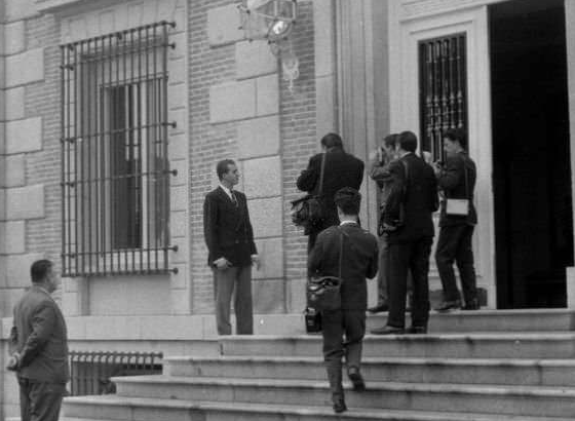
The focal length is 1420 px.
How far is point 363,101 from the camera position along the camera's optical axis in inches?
552

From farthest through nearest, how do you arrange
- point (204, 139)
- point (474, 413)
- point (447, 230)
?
1. point (204, 139)
2. point (447, 230)
3. point (474, 413)

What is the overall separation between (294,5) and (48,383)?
16.8ft

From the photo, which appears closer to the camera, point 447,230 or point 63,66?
point 447,230

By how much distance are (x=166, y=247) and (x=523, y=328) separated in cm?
516

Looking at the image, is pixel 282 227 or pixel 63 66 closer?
pixel 282 227

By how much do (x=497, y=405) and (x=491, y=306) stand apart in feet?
10.0

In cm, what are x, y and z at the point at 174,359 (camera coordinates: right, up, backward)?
(-107, -141, -1344)

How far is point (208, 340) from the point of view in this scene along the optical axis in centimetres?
1503

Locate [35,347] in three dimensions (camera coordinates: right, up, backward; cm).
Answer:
(-195, -106, -1101)

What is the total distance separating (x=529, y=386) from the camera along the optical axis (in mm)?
10514

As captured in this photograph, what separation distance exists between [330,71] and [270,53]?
0.87 meters

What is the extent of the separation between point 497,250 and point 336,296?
10.5 feet

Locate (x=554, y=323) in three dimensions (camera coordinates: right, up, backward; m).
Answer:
(2.17, -0.92, -11.55)

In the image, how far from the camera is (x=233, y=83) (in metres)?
15.1

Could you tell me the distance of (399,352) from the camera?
11.8m

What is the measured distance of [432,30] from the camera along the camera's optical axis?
1394 centimetres

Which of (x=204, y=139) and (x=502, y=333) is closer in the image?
(x=502, y=333)

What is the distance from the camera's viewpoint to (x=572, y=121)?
39.4 feet

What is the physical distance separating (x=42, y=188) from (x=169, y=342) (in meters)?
3.05

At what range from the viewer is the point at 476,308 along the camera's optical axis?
493 inches

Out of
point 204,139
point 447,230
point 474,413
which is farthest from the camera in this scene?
point 204,139

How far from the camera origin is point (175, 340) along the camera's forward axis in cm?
1542
